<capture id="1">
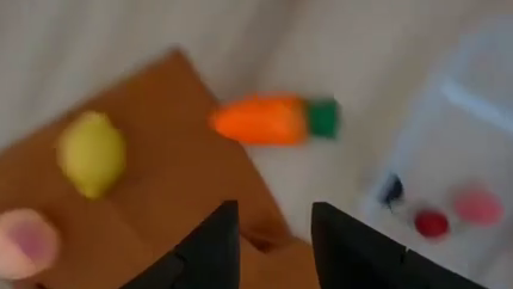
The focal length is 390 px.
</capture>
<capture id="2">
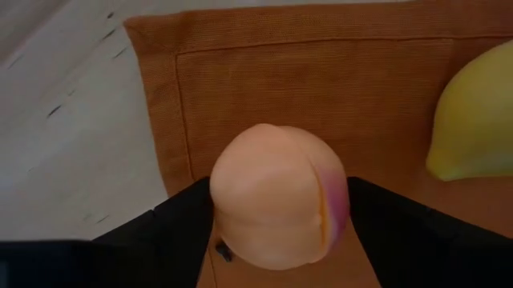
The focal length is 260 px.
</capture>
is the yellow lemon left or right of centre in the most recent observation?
right
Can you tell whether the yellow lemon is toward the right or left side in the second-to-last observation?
left
